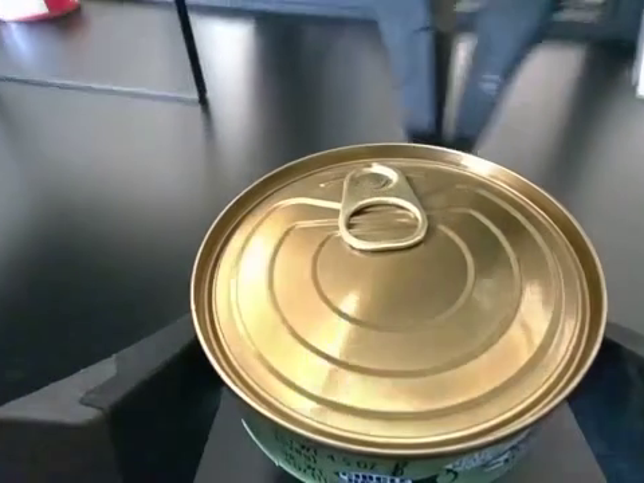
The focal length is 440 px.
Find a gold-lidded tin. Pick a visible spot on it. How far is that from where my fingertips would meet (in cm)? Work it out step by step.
Where the fingertips would meet: at (392, 321), depth: about 11.0 cm
Gold-lidded tin: at (399, 295), depth: about 8.9 cm
Forward = object depth - fingertip depth = 8.9 - 11.0 = -2.1 cm
Right of the fingertips: about -0.1 cm
Down from the fingertips: about -0.9 cm
Distance = sqrt(forward^2 + right^2 + down^2) = sqrt((-2.1)^2 + (-0.1)^2 + (-0.9)^2) = 2.3 cm
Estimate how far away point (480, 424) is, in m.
0.074
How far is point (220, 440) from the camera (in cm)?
14.3
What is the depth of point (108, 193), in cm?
23.6
